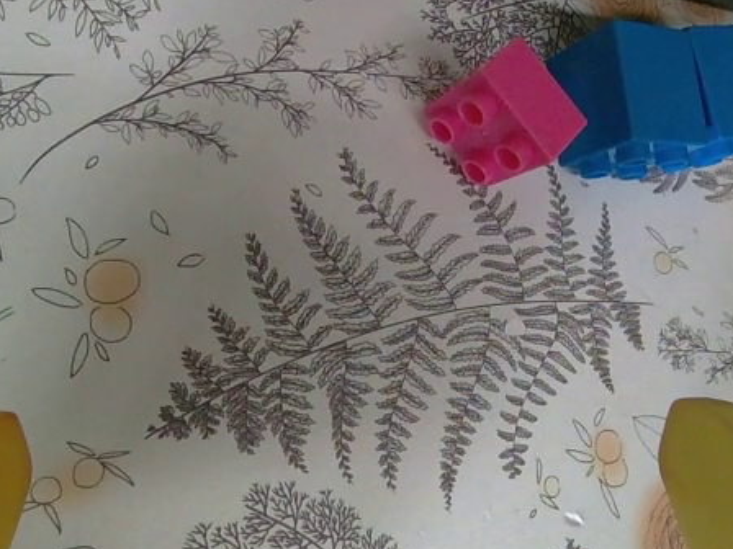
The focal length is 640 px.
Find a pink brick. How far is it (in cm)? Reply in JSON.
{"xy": [509, 113], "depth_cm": 17.0}
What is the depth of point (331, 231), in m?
0.177
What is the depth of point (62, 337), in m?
0.147
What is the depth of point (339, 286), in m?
0.174
